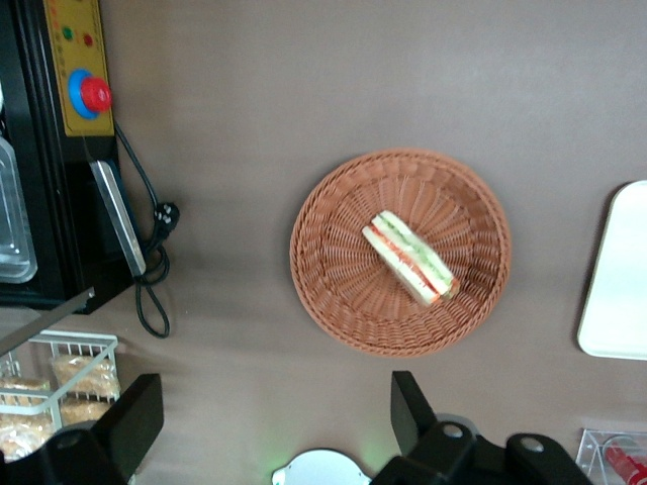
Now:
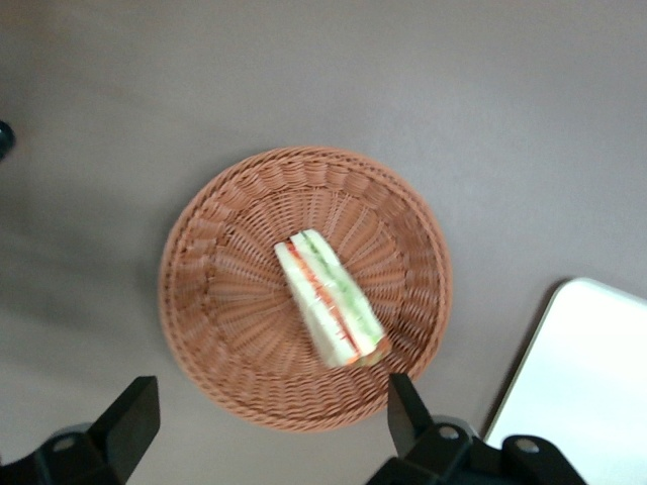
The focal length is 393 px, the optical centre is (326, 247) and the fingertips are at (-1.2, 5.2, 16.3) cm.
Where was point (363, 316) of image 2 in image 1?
[435, 267]
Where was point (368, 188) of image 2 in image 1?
[418, 169]
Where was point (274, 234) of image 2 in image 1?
[359, 222]
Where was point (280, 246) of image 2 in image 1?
[366, 229]
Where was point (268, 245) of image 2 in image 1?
[357, 230]
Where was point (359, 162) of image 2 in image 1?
[405, 154]
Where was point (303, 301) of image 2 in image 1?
[392, 266]
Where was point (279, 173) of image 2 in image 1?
[350, 179]
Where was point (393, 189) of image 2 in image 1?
[437, 165]
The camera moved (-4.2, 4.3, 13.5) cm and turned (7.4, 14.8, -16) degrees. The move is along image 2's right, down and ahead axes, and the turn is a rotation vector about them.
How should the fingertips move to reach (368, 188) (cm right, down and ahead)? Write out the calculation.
In image 1: (418, 169)
Lens distortion: small
Corrected for the turn = (418, 169) rotated by (-7.4, -14.8, 16) degrees = (326, 235)
Disparity in y = 235 - 188 = 47 px
Pixels from centre = 235 - 247 = -12 px
Depth = (focal length * move down - pixels from centre * move ahead) / disparity = (393 * 4.3 - (-12) * 13.5) / 47 = (1689.9 - (-162)) / 47 = 1851.9 / 47 = 39.4 cm
Right of the camera = (x - centre x) * depth / focal length = (368 - 326) * 39.4 / 393 = 4.2 cm
Down from the camera = (y - centre y) * depth / focal length = (188 - 247) * 39.4 / 393 = -5.9 cm
From the fingertips = (right, down, depth) - fingertips = (4.2, -5.9, 39.4) - (-1.2, 5.2, 16.3) = (5.4, -11.1, 23.1) cm
Between the fingers? no
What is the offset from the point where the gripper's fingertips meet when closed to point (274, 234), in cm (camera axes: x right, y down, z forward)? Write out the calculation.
In image 1: (359, 222)
Lens distortion: small
Corrected for the turn = (359, 222) rotated by (-7.4, -14.8, 16) degrees = (256, 268)
Disparity in y = 268 - 234 = 34 px
Pixels from centre = 268 - 247 = 21 px
Depth = (focal length * move down - pixels from centre * move ahead) / disparity = (393 * 4.3 - 21 * 13.5) / 34 = (1689.9 - 283.5) / 34 = 1406.4 / 34 = 41.4 cm
Right of the camera = (x - centre x) * depth / focal length = (274 - 326) * 41.4 / 393 = -5.5 cm
Down from the camera = (y - centre y) * depth / focal length = (234 - 247) * 41.4 / 393 = -1.4 cm
From the fingertips = (right, down, depth) - fingertips = (-5.5, -1.4, 41.4) - (-1.2, 5.2, 16.3) = (-4.3, -6.6, 25.1) cm
Between the fingers? no
